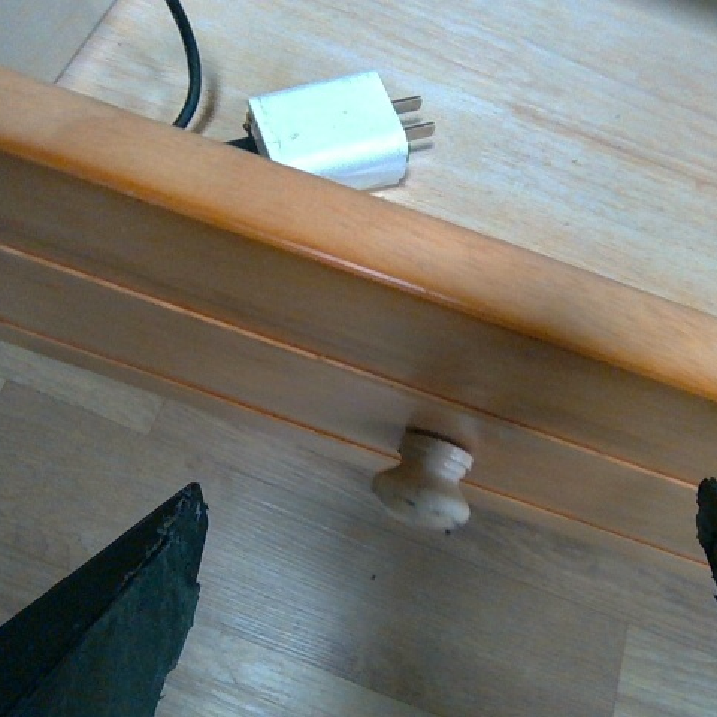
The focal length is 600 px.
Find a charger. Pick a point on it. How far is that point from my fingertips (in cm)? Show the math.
Where the fingertips would meet: pixel (440, 499), depth: about 10.0 cm
Charger: pixel (338, 130), depth: about 18.9 cm
Ahead = object depth - fingertip depth = 18.9 - 10.0 = 8.9 cm
Right of the fingertips: about -2.6 cm
Down from the fingertips: about -9.8 cm
Straight-line distance = sqrt(ahead^2 + right^2 + down^2) = sqrt(8.9^2 + (-2.6)^2 + (-9.8)^2) = 13.5 cm
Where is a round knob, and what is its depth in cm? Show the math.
Location: (420, 493)
Edges: (412, 523), (442, 439)
Span in the image = sqrt((442 - 412)^2 + (523 - 439)^2) = 89 px
Physical span: about 2.1 cm
Depth = focal length * physical span / span in the image = 600 * 2.1 / 89 = 14.2 cm
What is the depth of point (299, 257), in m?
0.087
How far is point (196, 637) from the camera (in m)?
0.431
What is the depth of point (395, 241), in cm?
8.6
